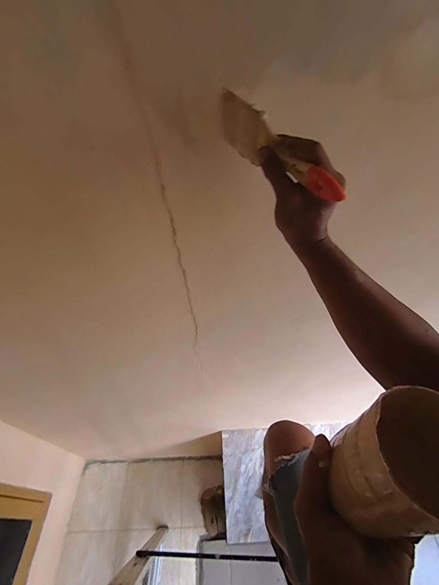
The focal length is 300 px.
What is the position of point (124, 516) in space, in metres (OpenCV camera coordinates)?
(-0.580, 1.367, 1.831)

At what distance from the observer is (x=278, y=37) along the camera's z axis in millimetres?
384

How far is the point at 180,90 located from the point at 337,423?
5.663ft

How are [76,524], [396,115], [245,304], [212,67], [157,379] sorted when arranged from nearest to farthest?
[212,67]
[396,115]
[245,304]
[157,379]
[76,524]

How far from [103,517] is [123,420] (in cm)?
88.2

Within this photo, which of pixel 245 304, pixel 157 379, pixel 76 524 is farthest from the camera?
pixel 76 524

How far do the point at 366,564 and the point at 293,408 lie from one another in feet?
3.889

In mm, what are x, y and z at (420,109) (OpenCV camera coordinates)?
(321, -293, 481)

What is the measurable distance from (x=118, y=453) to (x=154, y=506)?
403mm

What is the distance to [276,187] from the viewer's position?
14.01 inches

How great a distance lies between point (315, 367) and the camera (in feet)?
3.573

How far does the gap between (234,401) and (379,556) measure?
1.083m

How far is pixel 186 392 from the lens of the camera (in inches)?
48.10

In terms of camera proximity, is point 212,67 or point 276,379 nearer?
point 212,67

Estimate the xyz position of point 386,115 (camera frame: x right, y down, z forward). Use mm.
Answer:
(276, -292, 499)

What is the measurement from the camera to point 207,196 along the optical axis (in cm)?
53.1

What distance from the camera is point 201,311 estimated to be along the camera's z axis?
788mm

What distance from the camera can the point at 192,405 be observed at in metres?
1.362

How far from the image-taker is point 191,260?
651 mm

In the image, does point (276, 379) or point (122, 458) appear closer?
point (276, 379)

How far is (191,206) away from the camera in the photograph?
55.0 centimetres

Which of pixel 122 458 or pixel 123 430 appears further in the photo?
pixel 122 458

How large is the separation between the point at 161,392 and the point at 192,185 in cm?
95.3
